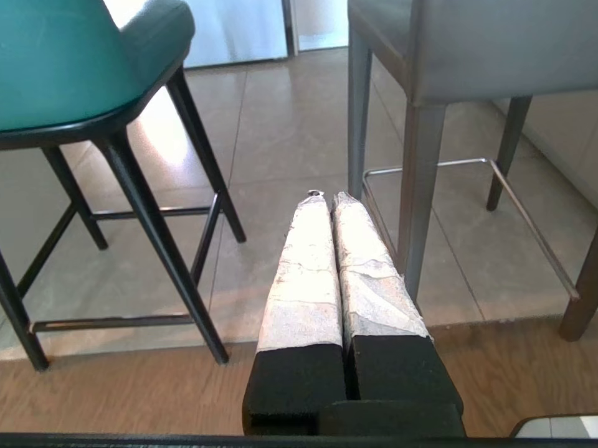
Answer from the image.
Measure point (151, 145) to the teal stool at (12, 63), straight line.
Approximately 1219 mm
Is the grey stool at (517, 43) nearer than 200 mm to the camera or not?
No
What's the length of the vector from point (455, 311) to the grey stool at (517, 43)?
Approximately 607 mm
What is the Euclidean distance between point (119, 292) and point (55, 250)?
Approximately 308 mm
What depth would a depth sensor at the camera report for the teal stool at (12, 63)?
Approximately 421 mm
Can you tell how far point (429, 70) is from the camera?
Approximately 458 mm
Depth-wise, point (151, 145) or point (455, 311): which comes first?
Point (455, 311)
